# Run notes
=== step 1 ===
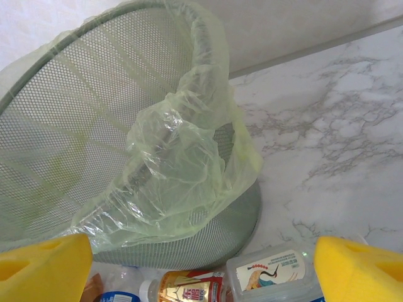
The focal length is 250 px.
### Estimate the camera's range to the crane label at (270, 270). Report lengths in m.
0.283

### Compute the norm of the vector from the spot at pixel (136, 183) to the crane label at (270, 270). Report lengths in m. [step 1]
0.226

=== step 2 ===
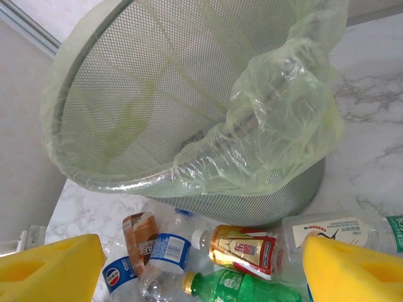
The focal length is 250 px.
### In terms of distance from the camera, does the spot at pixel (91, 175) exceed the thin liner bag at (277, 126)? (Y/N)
Y

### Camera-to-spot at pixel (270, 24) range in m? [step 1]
0.485

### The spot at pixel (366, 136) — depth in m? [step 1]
0.373

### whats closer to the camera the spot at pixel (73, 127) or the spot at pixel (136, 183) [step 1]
spot at pixel (136, 183)

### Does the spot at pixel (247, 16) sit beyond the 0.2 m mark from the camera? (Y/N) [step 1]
Y

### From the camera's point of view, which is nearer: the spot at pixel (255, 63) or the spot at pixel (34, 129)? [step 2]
spot at pixel (255, 63)

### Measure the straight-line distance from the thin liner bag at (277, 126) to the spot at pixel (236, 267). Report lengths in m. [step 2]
0.259

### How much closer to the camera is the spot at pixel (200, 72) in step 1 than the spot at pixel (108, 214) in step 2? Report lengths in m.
0.403

